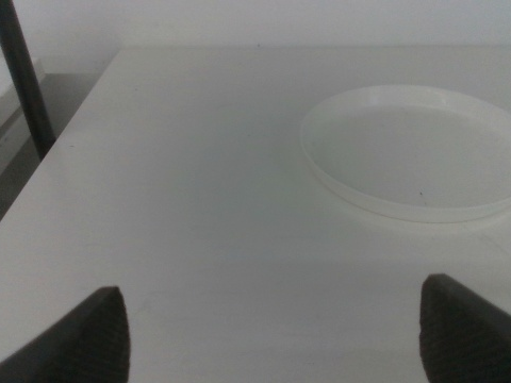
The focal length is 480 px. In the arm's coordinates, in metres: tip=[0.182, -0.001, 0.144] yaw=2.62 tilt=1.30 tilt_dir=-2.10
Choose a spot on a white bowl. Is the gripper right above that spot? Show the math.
White bowl: at (421, 151)
Spot straight below the gripper: below the image
Error right in the image: about 0.131 m
Error up in the image: about 0.262 m
Image right, in the arm's axes = (cos(yaw), sin(yaw)) = (cos(2.62), sin(2.62)) = (-0.867, 0.498)
Image up, in the arm's axes = (-sin(yaw), cos(yaw)) = (-0.498, -0.867)
Move = error right * image right + error up * image up = 0.131 * (-0.867, 0.498) + 0.262 * (-0.498, -0.867) = (-0.244, -0.162) m
New position = tip + move = (0.182, -0.001) + (-0.244, -0.162) = (-0.062, -0.163) m
Length of the move = sqrt((-0.244)^2 + (-0.162)^2) = 0.293 m
Lined up (within 0.02 m)? 0.293 >= 0.02, so no
